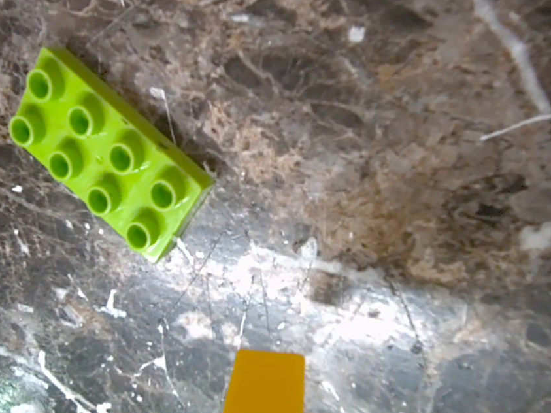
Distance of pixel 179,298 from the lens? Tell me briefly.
The z-distance from the camera to pixel 179,298 is 15.3 centimeters.
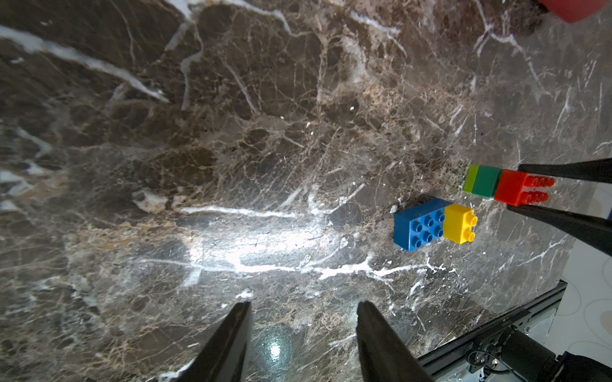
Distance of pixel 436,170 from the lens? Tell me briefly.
The z-distance from the camera to pixel 436,170 is 23.0 centimeters.
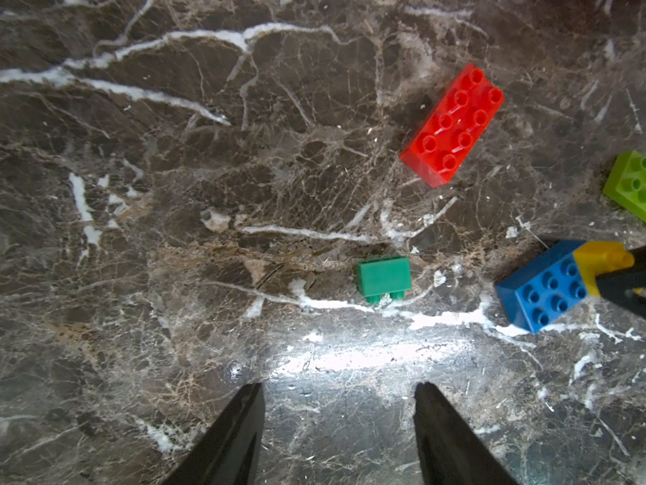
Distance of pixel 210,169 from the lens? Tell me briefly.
The z-distance from the camera to pixel 210,169 is 16.8 centimeters.
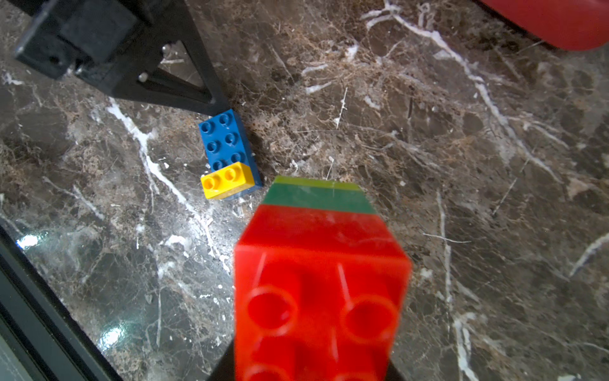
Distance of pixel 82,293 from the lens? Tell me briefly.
The z-distance from the camera to pixel 82,293 is 20.4 centimeters.
